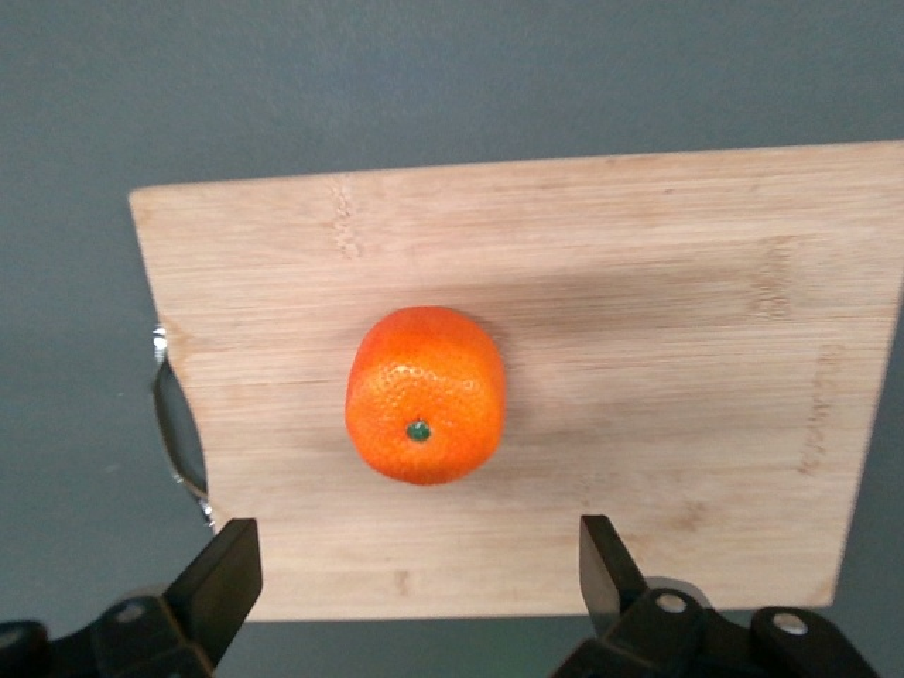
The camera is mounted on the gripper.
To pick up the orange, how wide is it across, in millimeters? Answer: 62
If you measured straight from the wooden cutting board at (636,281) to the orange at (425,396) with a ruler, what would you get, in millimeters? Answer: 107
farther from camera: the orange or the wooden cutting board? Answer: wooden cutting board
